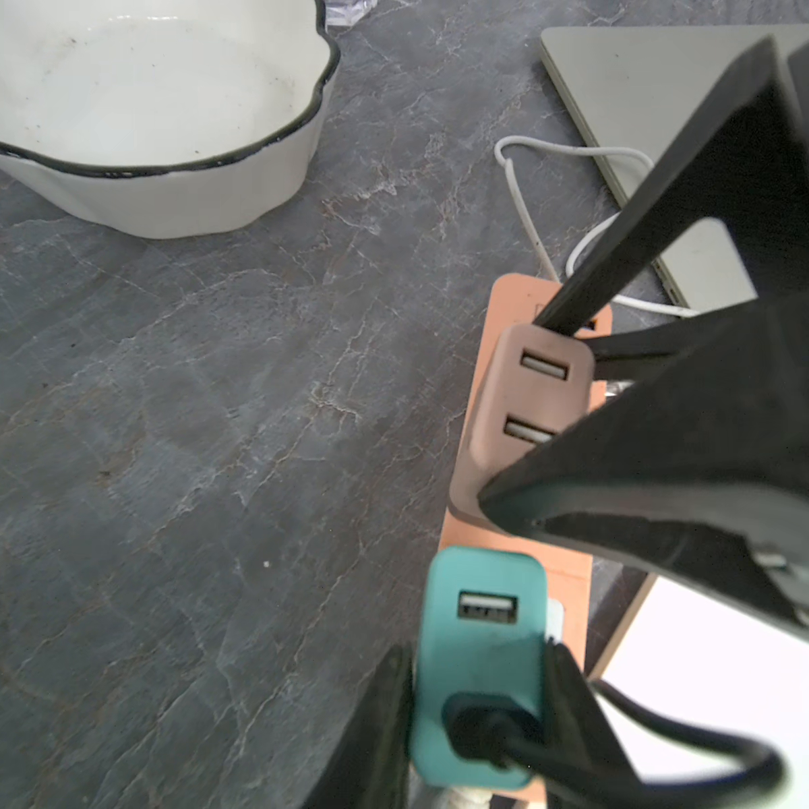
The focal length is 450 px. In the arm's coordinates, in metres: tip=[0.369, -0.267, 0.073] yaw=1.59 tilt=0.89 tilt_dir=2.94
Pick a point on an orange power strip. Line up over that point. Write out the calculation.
Orange power strip: at (563, 570)
Where the gripper would land: (473, 665)
Gap right in the image ≈ 0.037 m
Gap up in the image ≈ 0.020 m
Image right, in the arm's axes = (cos(yaw), sin(yaw)) = (cos(1.59), sin(1.59)) = (-0.019, 1.000)
Image up, in the arm's axes = (-sin(yaw), cos(yaw)) = (-1.000, -0.019)
Move = gap right × image right + gap up × image up = 0.037 × (-0.019, 1.000) + 0.020 × (-1.000, -0.019) = (-0.021, 0.037) m
New position = tip + move = (0.369, -0.267) + (-0.021, 0.037) = (0.348, -0.230) m
Length of the move = √((-0.021)² + 0.037²) = 0.043 m
Lined up to begin with (within 0.02 m)? 0.043 ≥ 0.02, so no
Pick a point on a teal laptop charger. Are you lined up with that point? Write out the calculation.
Teal laptop charger: at (483, 651)
Where the gripper would land: (473, 665)
Gap right in the image ≈ 0.000 m
Gap up in the image ≈ 0.003 m
Image right, in the arm's axes = (cos(yaw), sin(yaw)) = (cos(1.59), sin(1.59)) = (-0.019, 1.000)
Image up, in the arm's axes = (-sin(yaw), cos(yaw)) = (-1.000, -0.019)
Move = gap right × image right + gap up × image up = 0.000 × (-0.019, 1.000) + 0.003 × (-1.000, -0.019) = (-0.003, 0.000) m
New position = tip + move = (0.369, -0.267) + (-0.003, 0.000) = (0.366, -0.267) m
Length of the move = √((-0.003)² + 0.000²) = 0.003 m
Lined up (within 0.02 m)? 0.003 < 0.02, so yes
